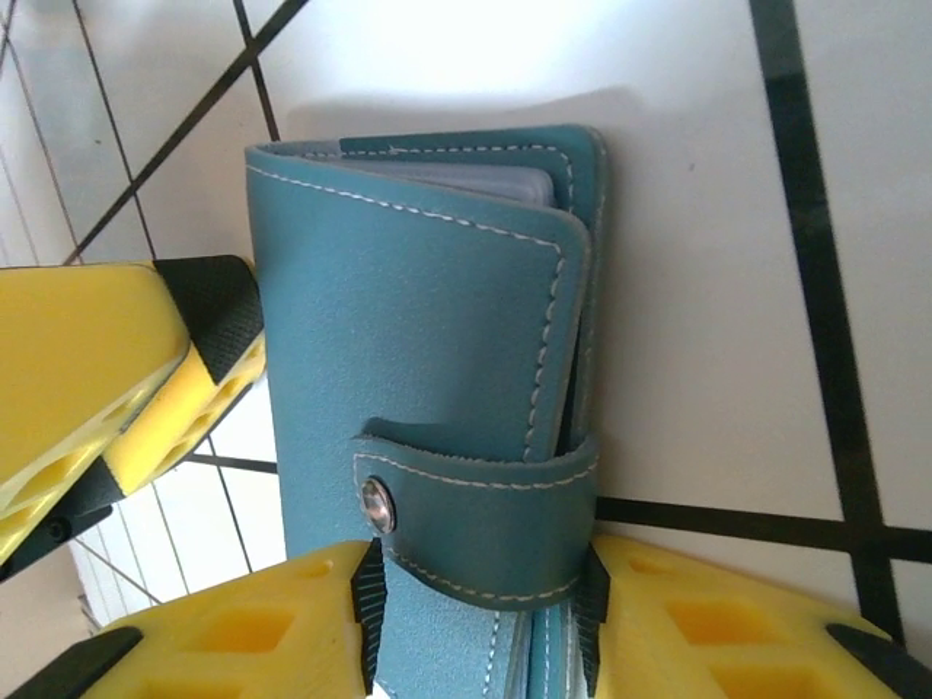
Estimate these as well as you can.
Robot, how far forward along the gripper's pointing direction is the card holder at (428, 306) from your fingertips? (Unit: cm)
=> 1.1 centimetres
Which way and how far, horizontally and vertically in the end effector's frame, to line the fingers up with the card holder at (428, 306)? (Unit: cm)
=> left: 0.7 centimetres; up: 4.1 centimetres
